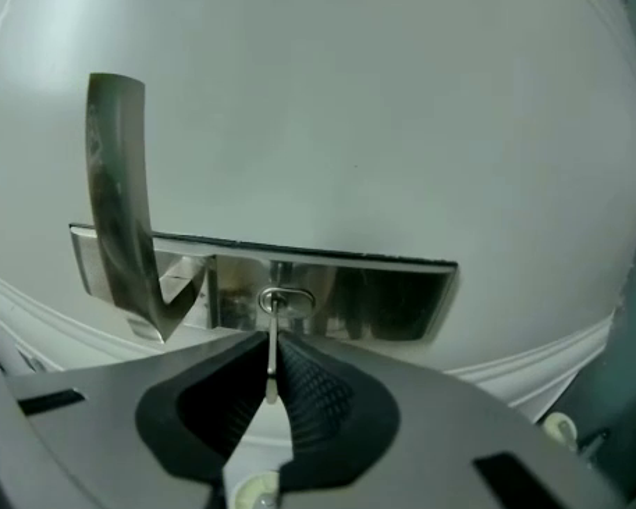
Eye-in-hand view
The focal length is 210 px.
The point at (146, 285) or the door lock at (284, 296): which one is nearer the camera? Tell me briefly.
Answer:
Closer: the point at (146, 285)
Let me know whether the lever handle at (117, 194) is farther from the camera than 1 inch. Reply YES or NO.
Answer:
YES
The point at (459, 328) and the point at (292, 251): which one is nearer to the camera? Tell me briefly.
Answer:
Closer: the point at (292, 251)
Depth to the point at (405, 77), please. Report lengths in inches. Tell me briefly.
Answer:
4.1 inches from the camera.
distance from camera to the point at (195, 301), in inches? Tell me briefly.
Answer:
That's 4.9 inches.
